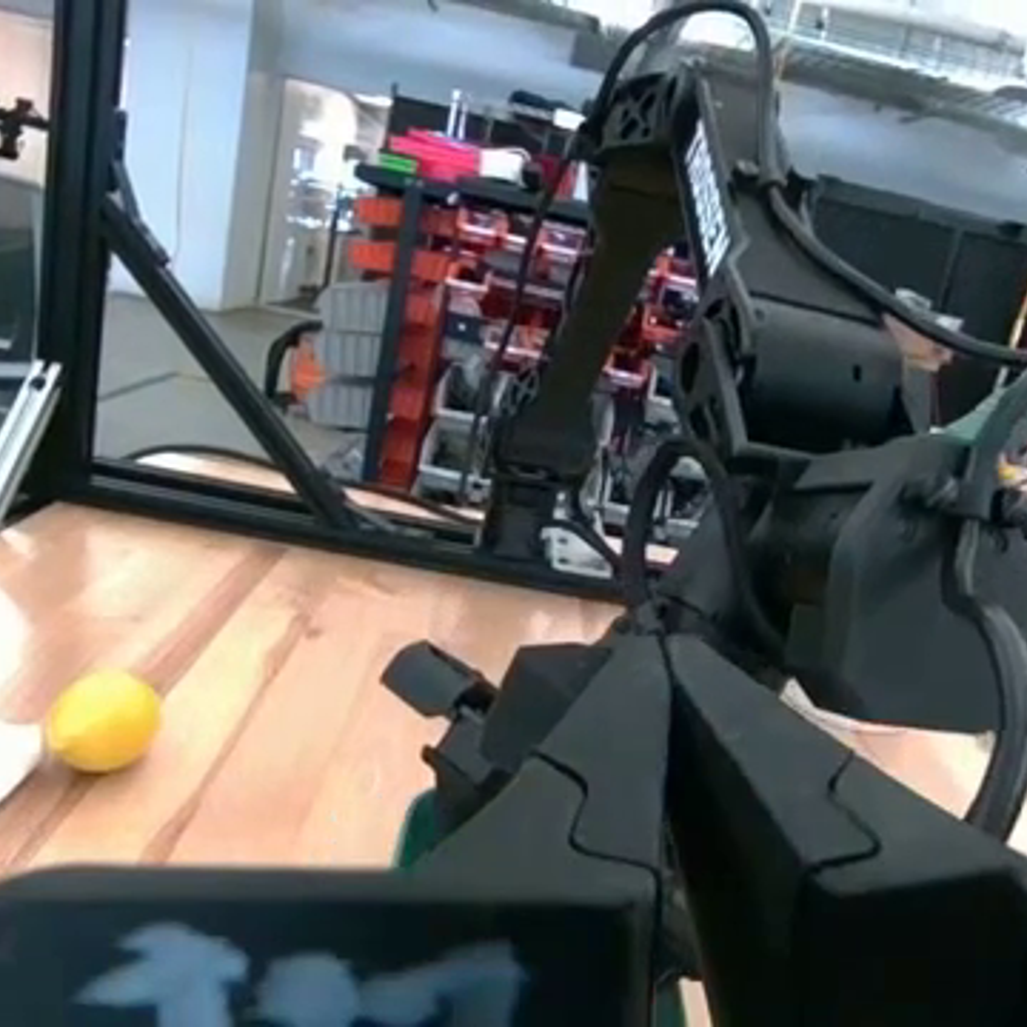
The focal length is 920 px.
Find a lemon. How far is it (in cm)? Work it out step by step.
Pixel: (104, 711)
Opposite edges: (63, 694), (146, 749)
Apparent span = √((146 − 63)² + (749 − 694)²) = 100 px
Actual span ≈ 4.0 cm
Depth = focal length × actual span ÷ apparent span = 920 × 4.0 ÷ 100 = 36.8 cm
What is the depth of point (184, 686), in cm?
46.5
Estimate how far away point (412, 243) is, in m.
2.233
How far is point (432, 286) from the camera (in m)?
2.285
